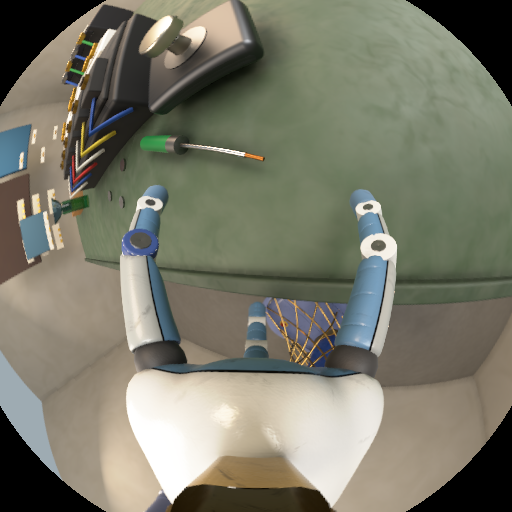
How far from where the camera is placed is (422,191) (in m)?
0.102

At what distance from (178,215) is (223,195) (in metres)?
0.092

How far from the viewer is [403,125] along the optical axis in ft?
0.289

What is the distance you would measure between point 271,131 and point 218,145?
6.7 cm

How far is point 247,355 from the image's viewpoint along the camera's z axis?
0.377ft

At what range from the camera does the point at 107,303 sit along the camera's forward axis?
6.492 feet

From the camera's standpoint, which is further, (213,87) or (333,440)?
(213,87)

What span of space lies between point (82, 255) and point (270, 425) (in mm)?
2922

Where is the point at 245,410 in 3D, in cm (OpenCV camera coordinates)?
(-0.2, 2.4, 2.0)

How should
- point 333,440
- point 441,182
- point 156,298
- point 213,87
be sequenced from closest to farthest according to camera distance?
1. point 333,440
2. point 156,298
3. point 441,182
4. point 213,87

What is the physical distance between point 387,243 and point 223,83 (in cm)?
23.9

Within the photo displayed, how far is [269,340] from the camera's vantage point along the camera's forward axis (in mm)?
1392

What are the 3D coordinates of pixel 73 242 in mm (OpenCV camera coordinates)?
(-2490, -184, 1521)

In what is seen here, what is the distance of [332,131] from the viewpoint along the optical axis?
12.3 cm

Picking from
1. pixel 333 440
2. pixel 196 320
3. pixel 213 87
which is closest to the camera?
pixel 333 440

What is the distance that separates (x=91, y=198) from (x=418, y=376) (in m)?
2.447

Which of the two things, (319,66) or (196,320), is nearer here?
(319,66)

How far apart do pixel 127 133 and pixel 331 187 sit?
0.365m

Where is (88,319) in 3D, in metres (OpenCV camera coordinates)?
(-2.422, 0.918, 1.656)

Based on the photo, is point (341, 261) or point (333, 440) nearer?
point (333, 440)

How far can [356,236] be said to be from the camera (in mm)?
148

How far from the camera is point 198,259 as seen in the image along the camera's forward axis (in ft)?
0.844

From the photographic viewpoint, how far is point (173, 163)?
0.218 m
